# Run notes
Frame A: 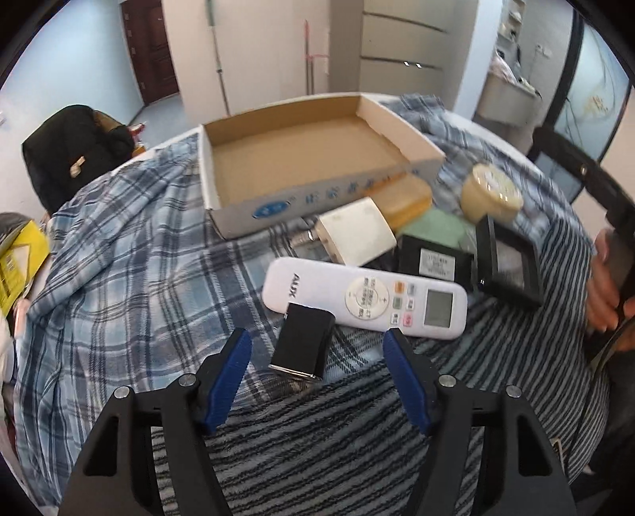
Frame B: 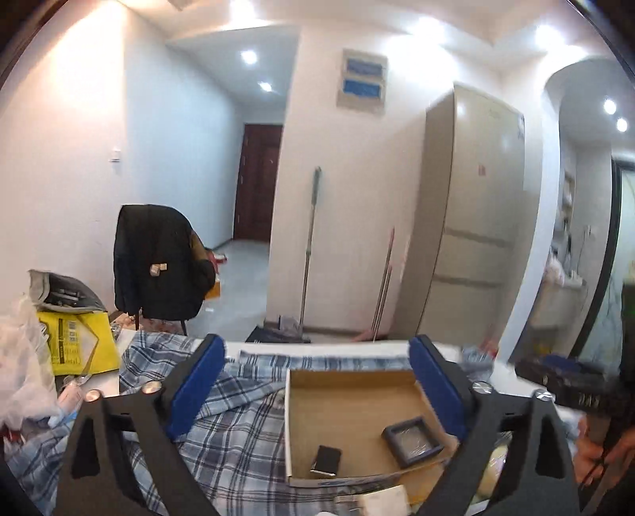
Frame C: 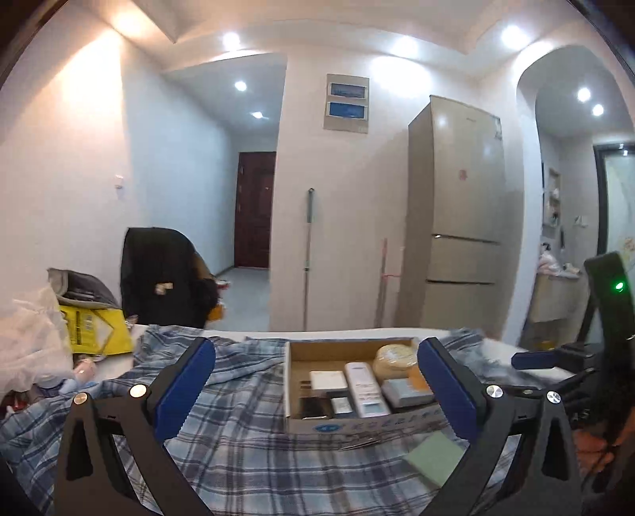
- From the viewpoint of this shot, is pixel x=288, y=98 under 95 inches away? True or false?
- true
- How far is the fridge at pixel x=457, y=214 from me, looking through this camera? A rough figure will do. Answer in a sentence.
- That's 45 inches.
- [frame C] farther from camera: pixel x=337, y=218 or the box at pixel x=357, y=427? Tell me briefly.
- Pixel x=337, y=218.
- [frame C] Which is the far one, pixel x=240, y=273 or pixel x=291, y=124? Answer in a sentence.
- Pixel x=240, y=273 is the more distant one.
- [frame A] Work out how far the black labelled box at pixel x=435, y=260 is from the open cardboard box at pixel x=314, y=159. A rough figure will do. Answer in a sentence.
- It's about 7 inches.
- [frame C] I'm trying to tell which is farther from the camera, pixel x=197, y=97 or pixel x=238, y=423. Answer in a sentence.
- That's pixel x=197, y=97.
